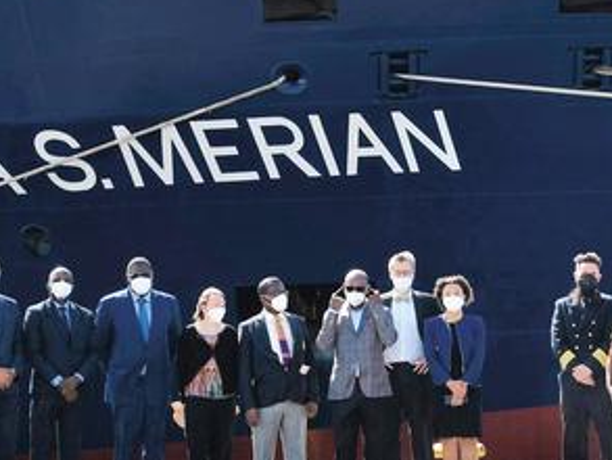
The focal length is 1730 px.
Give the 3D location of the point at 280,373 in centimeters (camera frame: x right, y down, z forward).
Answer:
(-16, 92, 1126)

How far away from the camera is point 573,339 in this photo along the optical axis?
10.9 m

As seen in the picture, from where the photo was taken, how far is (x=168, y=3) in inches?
503

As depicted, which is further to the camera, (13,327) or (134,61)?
(134,61)

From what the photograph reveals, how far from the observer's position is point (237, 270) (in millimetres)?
13052

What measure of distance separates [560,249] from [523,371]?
0.94 m

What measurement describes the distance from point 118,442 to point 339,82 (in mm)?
3078

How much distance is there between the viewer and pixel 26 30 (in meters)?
13.2

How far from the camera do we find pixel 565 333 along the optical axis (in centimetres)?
1098

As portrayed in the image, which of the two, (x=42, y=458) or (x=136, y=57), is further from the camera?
(x=136, y=57)

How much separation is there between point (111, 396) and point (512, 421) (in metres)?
3.25

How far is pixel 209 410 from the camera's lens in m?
11.4

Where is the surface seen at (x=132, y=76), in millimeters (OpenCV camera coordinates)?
(-1272, -1135, 12915)

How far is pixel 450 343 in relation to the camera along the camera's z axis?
1118 centimetres

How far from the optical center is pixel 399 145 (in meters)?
12.5

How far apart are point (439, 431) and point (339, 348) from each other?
84 centimetres

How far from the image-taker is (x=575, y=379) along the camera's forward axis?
1095 cm

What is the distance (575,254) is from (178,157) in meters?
3.01

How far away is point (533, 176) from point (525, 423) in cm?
186

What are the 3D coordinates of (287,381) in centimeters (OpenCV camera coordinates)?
(-12, 97, 1126)
